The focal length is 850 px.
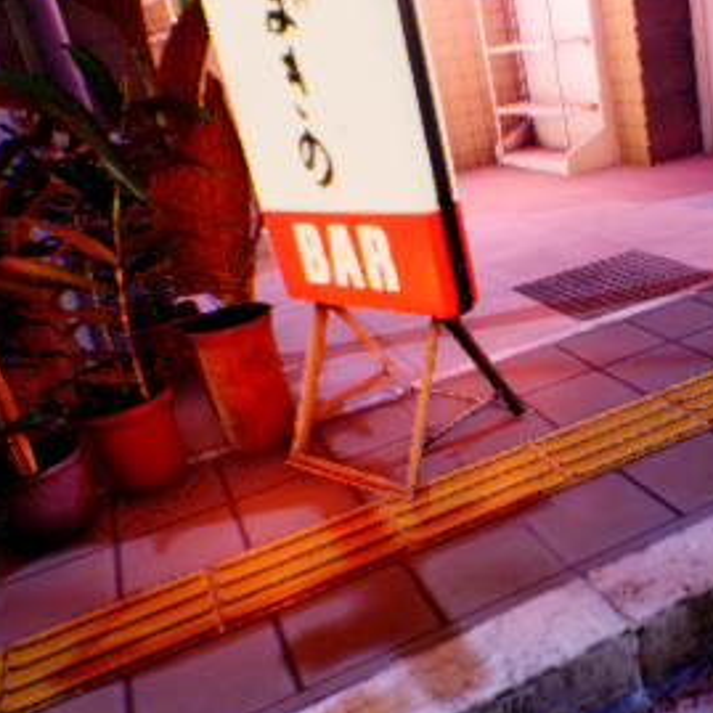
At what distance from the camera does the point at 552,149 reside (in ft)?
24.7

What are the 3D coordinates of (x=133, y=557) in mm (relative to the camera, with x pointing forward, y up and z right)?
(2670, -586, -610)

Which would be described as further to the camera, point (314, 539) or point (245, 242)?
point (245, 242)

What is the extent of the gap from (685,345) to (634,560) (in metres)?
1.35

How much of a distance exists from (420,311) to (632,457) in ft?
2.51

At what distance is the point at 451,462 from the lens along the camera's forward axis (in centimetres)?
269

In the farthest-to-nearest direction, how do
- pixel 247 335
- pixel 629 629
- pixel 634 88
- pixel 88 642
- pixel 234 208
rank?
pixel 634 88 → pixel 234 208 → pixel 247 335 → pixel 88 642 → pixel 629 629

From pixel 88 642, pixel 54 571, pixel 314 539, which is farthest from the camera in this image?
pixel 54 571

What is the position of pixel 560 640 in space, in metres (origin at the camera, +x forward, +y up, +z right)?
(1.80, -0.62, 0.45)

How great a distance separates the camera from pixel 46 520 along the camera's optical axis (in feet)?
9.08

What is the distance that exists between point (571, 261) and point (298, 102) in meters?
2.32

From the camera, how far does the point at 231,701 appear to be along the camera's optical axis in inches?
76.8

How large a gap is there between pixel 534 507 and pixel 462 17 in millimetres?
6271

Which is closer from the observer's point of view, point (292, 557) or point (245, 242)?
point (292, 557)

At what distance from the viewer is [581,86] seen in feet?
22.3

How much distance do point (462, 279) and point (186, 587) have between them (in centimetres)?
112

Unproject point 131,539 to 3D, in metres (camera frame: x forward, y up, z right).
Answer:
(2.78, -0.55, -0.64)

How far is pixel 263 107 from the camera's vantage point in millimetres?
2689

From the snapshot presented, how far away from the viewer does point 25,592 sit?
265 cm

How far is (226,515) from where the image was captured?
2761 millimetres

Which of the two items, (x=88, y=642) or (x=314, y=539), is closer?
(x=88, y=642)

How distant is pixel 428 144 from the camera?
228 cm

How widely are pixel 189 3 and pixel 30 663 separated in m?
2.16
